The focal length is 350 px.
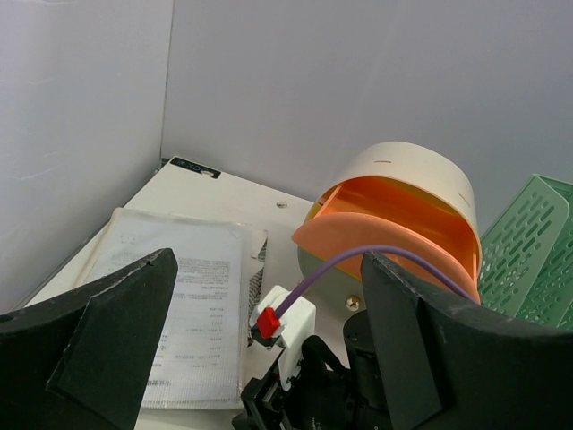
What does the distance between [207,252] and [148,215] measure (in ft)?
0.436

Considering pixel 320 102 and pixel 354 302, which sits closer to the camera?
pixel 354 302

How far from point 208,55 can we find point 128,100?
18.0cm

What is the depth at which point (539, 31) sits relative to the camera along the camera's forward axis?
55.7cm

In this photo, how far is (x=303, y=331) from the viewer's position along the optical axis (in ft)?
1.011

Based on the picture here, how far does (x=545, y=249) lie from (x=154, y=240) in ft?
1.880

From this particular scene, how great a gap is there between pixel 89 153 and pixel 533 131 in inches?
30.20

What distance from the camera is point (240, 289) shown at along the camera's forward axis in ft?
1.710

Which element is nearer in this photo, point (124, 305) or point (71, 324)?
point (71, 324)

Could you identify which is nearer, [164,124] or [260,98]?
[260,98]

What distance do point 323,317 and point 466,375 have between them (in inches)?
19.74

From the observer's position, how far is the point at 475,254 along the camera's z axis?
413mm

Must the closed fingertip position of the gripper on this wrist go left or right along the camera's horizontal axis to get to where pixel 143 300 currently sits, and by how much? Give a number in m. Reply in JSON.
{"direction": "left", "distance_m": 0.040}

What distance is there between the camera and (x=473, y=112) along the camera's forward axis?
25.32 inches

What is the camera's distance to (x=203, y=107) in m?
0.724

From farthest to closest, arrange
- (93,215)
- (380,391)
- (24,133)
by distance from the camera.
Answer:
(93,215), (24,133), (380,391)

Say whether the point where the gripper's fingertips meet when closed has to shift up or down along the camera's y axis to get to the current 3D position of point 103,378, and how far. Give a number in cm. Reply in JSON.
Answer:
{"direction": "down", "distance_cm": 2.5}

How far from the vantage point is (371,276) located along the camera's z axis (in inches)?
5.25

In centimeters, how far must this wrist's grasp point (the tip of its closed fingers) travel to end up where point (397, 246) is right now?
23.2

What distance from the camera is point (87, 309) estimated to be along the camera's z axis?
0.275ft

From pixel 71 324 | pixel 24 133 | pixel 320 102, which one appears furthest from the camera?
pixel 320 102

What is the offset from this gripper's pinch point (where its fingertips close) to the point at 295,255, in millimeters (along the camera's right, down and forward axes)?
(33, 51, 496)

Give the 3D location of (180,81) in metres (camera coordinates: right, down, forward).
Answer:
(-0.198, -0.274, 0.698)

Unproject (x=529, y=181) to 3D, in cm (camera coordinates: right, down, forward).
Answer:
(36.9, -5.5, 51.4)

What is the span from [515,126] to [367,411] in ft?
2.011

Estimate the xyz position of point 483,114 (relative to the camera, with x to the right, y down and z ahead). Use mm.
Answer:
(375, -192, 642)

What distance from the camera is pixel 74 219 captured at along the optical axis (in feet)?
1.776
